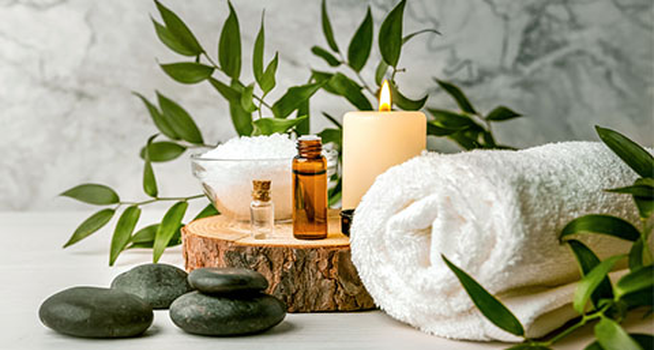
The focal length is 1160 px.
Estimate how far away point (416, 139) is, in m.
0.836
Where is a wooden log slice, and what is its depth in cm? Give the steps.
Position in the image: (282, 262)
Endpoints: (181, 232), (369, 296)
Span in the image = √((369 - 181)² + (296 - 232)²) = 199 px
Actual span ≈ 13.7 cm
Depth = focal length · actual span / span in the image = 1160 · 13.7 / 199 = 79.9 cm
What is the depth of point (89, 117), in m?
1.143
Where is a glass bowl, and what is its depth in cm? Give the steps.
Position in the image: (240, 183)
Endpoints: (200, 183), (335, 172)
Span in the image = √((335 - 200)² + (183 - 172)²) = 135 px
Actual span ≈ 10.3 cm
Depth = focal length · actual span / span in the image = 1160 · 10.3 / 135 = 88.5 cm
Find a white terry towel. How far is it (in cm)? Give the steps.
Position in the image: (484, 234)
Endpoints: (359, 270), (634, 180)
Span in the image = √((634 - 359)² + (270 - 180)²) = 289 px
Actual span ≈ 18.0 cm
Depth = focal length · actual span / span in the image = 1160 · 18.0 / 289 = 72.2 cm
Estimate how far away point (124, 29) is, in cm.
112.8
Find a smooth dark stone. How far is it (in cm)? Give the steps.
Position in the image: (226, 313)
Endpoints: (170, 313), (285, 313)
Span in the image = 285 - 170 = 115 px
Actual span ≈ 7.3 cm
Depth = focal length · actual span / span in the image = 1160 · 7.3 / 115 = 73.6 cm
